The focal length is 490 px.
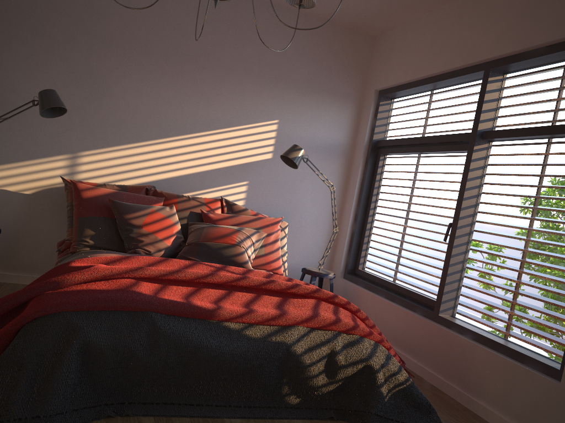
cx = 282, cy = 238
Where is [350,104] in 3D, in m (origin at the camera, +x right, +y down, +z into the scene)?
(0.70, -1.38, 5.03)

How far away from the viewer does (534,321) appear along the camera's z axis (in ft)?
9.86

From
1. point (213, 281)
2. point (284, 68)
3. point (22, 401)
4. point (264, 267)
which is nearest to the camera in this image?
point (22, 401)

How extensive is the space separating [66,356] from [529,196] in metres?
2.86

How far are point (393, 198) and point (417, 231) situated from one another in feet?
1.76

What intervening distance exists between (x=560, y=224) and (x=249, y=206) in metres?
2.75

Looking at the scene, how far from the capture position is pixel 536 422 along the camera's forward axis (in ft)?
8.88

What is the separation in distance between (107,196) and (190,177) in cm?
95

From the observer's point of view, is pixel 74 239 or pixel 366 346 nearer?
pixel 366 346

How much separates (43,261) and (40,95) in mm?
1476

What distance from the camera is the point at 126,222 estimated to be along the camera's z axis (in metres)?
3.66

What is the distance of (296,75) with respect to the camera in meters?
4.79

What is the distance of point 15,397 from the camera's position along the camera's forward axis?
2.01m

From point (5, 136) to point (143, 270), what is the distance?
2346 millimetres

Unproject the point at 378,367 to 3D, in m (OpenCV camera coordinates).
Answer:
(0.53, 0.72, 2.71)

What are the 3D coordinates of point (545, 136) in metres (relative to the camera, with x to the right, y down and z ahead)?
(1.66, -0.64, 3.09)

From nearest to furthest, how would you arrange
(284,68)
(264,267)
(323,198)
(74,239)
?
(74,239) < (264,267) < (284,68) < (323,198)

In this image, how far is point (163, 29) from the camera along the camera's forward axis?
170 inches

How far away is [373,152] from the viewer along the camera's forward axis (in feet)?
16.1

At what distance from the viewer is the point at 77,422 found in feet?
6.98

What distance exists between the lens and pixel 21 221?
4.15m

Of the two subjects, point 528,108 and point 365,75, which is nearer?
point 528,108

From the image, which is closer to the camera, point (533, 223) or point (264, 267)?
point (533, 223)
